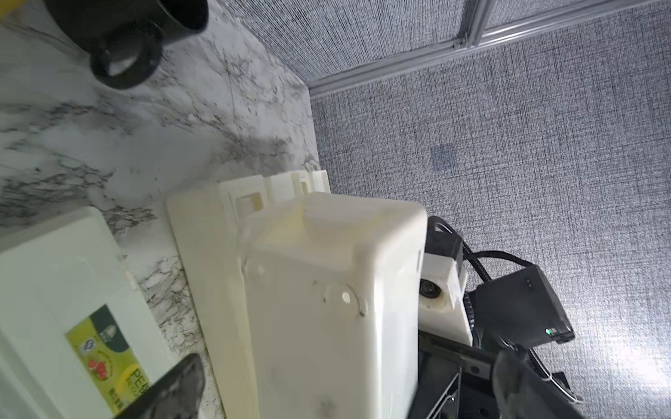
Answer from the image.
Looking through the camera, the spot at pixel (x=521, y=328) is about 23.8 cm away.
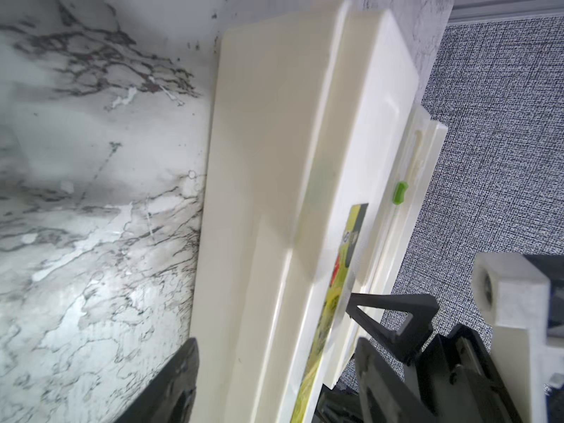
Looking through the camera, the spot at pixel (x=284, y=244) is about 11.5 cm away.
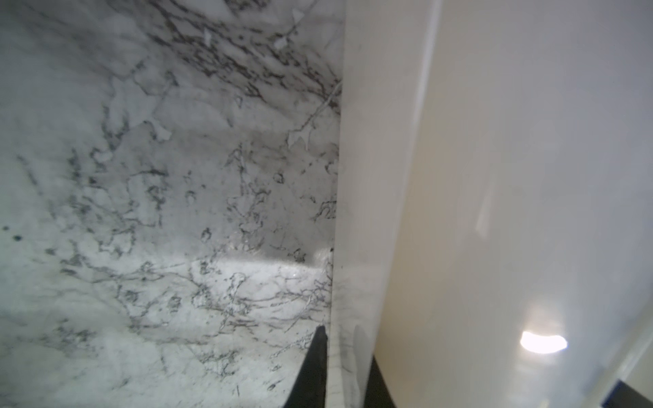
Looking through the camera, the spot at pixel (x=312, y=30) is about 7.8 cm away.
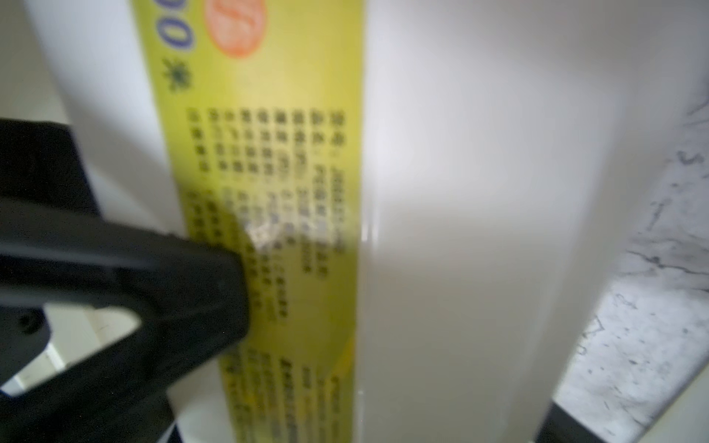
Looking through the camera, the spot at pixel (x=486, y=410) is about 6.5 cm away.
